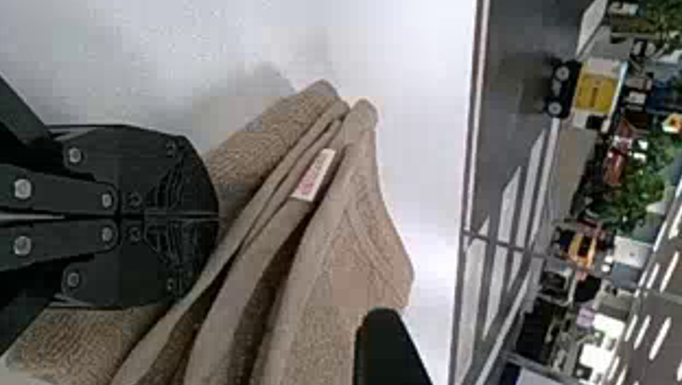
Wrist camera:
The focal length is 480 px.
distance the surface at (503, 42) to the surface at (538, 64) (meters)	1.26
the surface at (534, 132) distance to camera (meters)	5.04
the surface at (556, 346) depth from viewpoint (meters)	8.55
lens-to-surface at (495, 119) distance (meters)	3.67
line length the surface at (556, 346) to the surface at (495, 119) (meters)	6.66
